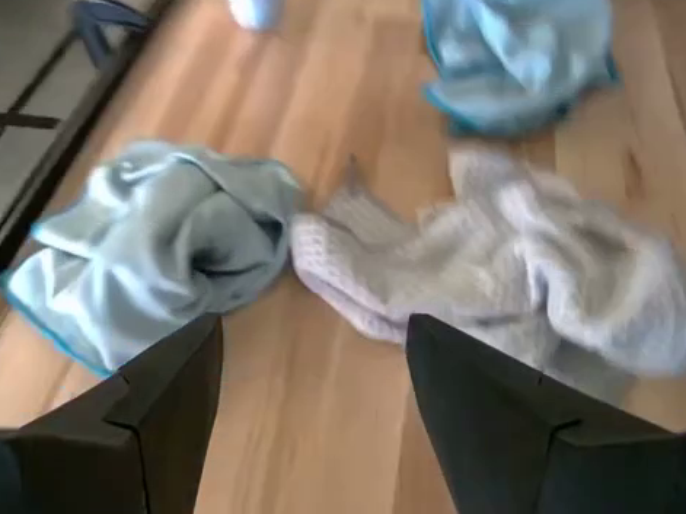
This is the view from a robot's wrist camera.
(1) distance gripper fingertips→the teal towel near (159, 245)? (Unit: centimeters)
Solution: Looks like 18.8 centimeters.
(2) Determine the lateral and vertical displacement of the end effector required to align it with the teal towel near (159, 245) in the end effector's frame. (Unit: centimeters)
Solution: The in-plane displacement from the gripper axis to the teal towel near (159, 245) amounts to 8.1 centimeters to the left and 3.3 centimeters down.
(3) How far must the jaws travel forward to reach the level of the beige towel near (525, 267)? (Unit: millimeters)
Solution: 148 millimeters.
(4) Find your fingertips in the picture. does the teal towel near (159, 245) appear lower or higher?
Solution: In the picture, the teal towel near (159, 245) appears higher than the fingertips.
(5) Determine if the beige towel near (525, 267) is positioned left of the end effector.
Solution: no
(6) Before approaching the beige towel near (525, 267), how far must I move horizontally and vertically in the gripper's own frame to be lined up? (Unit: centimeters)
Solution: Move 12.7 centimeters to the right and 4.0 centimeters down.
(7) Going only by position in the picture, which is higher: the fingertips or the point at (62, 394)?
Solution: The fingertips are higher in the picture.
